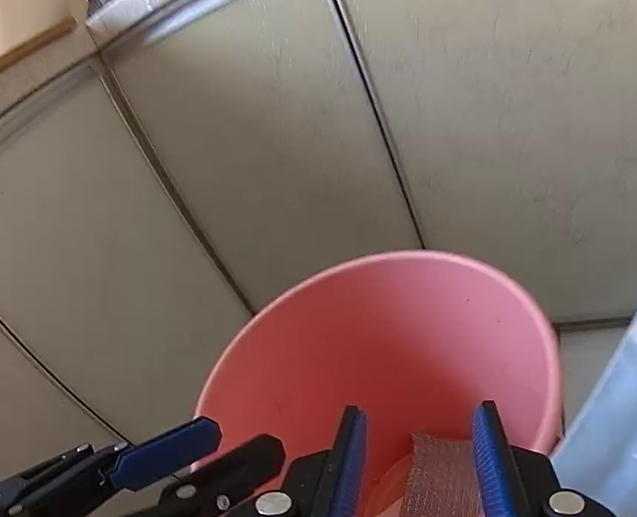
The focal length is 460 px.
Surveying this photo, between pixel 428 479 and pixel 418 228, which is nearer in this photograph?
pixel 428 479

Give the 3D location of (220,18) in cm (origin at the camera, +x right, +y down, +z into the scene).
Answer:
(-14.1, -31.0, 53.2)

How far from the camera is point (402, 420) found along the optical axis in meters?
0.41

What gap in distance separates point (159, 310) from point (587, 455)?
65.4cm

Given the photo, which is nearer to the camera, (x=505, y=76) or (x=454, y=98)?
(x=505, y=76)

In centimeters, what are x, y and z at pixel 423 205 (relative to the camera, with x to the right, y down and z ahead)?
(14.6, -7.5, 63.1)

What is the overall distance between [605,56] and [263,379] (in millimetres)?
487

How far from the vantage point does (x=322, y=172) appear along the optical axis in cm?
64.7

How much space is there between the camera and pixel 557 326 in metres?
0.70

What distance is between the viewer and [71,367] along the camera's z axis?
0.54 m

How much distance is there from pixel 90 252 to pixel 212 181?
0.22m

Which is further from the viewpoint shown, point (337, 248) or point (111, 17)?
point (337, 248)

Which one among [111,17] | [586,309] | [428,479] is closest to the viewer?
[428,479]

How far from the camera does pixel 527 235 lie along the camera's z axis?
60.8 cm

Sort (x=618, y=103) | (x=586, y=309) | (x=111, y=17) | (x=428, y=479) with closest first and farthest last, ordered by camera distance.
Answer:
(x=428, y=479) < (x=618, y=103) < (x=111, y=17) < (x=586, y=309)

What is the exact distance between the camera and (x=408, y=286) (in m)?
0.32

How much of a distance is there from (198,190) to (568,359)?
0.68 m

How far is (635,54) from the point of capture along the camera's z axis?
391 millimetres

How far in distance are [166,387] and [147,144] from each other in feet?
1.26

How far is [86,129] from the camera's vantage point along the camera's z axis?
606mm

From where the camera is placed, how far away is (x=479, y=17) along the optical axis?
439mm

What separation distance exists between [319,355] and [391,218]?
1.174ft

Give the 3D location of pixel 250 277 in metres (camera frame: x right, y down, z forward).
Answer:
(-0.127, 0.034, 0.848)
